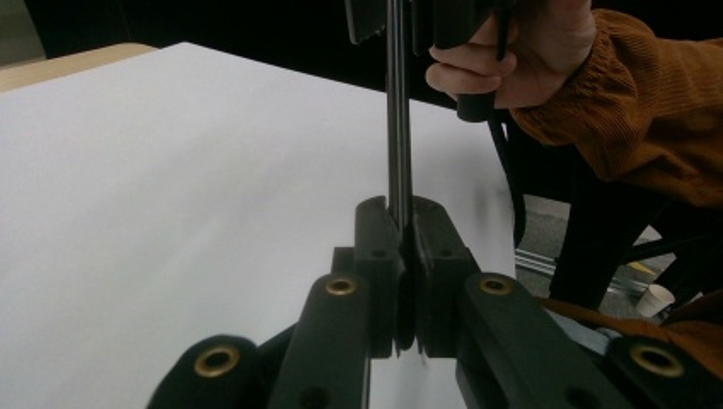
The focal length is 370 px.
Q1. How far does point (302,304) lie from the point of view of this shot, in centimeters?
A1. 21.9

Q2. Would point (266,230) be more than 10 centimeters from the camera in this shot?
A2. Yes.

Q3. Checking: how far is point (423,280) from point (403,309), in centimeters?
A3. 1.0

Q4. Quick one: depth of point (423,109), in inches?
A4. 19.5

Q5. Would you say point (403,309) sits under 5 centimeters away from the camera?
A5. No.

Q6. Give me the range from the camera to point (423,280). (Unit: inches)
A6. 3.2

